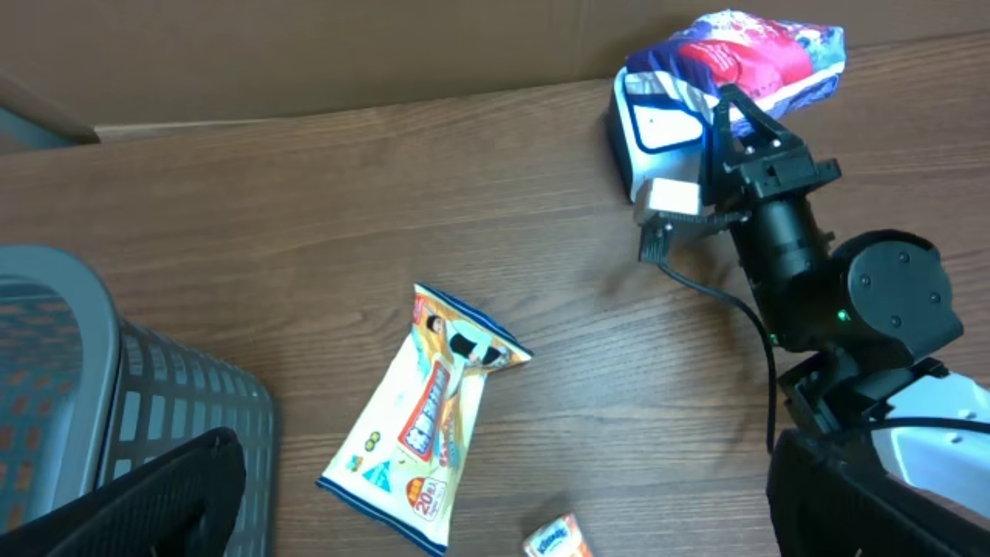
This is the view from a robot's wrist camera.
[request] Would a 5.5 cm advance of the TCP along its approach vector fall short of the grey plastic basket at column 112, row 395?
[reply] Yep.
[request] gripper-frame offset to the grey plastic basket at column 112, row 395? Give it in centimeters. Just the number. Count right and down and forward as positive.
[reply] (-19.2, 8.9, 12.6)
